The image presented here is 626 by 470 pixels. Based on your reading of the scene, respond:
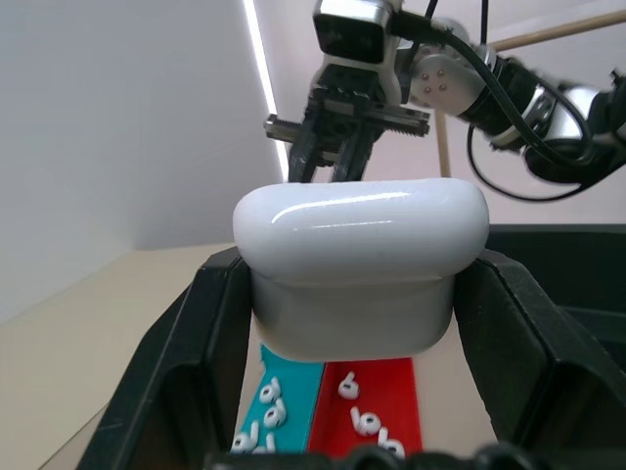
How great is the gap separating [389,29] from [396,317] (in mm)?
191

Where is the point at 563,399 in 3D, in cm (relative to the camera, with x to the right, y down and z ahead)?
(4.0, 2.6, 6.0)

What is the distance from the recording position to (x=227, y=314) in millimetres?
71

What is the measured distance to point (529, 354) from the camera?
0.203 ft

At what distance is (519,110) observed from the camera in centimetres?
31.8

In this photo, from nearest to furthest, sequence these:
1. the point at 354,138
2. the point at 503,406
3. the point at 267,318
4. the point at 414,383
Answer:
the point at 503,406
the point at 267,318
the point at 354,138
the point at 414,383

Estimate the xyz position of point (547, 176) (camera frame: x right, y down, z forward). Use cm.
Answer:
(20.8, -5.4, 33.8)

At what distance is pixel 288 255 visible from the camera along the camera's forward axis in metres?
0.075

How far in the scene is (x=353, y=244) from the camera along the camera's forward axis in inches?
2.91

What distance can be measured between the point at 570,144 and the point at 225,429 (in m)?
0.344

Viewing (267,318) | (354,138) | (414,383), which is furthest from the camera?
(414,383)

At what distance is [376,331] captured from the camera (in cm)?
9.2

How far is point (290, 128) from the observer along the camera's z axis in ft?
0.838

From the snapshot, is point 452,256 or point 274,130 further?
point 274,130

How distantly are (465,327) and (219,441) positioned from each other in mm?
57

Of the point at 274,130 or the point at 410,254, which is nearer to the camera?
the point at 410,254

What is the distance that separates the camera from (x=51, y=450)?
336mm

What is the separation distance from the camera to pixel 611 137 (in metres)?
0.296

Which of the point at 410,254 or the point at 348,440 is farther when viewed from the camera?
the point at 348,440

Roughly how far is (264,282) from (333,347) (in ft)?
0.080

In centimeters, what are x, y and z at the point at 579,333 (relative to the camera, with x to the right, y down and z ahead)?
(4.3, 1.6, 6.2)

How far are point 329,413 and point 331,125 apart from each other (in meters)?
0.223

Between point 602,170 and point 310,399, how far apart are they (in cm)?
31.3
